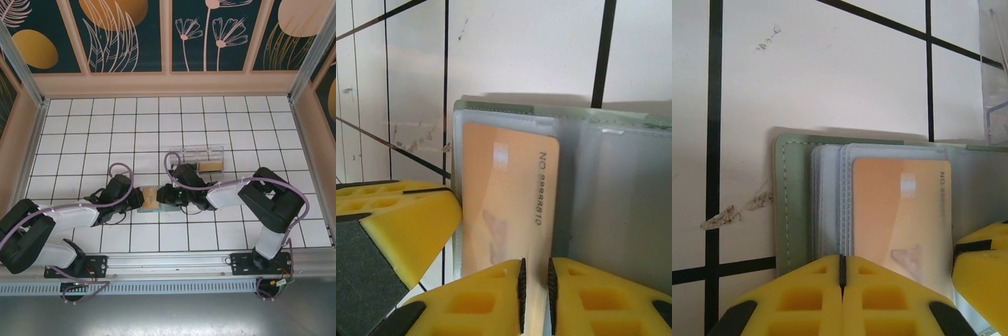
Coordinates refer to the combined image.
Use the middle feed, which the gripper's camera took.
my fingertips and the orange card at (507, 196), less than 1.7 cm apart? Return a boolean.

false

